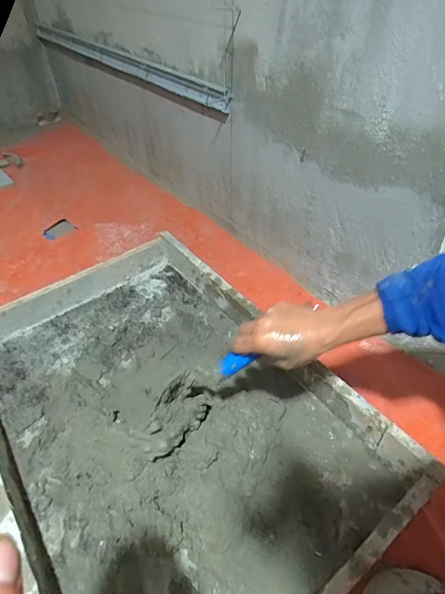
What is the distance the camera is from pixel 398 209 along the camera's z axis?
63.6 cm

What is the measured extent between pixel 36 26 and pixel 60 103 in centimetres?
30.5

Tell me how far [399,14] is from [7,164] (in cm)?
144.7

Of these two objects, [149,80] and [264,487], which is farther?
[149,80]

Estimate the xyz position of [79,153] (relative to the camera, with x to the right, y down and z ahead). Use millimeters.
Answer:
(-585, -588, 1529)

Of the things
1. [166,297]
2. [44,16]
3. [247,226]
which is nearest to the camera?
[166,297]

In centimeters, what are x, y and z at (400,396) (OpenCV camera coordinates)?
(33.9, 18.9, 71.0)

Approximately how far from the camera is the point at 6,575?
141 millimetres

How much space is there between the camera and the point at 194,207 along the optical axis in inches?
47.83

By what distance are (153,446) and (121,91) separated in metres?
1.250

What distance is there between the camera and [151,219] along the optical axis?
117.5 cm

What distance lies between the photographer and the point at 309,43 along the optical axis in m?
0.638

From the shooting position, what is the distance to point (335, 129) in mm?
672

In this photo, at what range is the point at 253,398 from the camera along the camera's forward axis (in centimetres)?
66.9

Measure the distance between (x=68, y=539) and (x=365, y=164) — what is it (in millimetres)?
761

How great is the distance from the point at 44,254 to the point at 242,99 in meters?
0.677

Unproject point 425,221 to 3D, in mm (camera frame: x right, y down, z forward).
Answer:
(334, -124, 611)

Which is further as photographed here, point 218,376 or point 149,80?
point 149,80

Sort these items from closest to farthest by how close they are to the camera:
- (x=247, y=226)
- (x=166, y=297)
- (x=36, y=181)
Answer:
(x=166, y=297) → (x=247, y=226) → (x=36, y=181)

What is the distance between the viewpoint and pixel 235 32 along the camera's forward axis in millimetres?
762

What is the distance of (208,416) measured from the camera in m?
0.621

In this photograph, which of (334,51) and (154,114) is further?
(154,114)

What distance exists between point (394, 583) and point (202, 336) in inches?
19.73
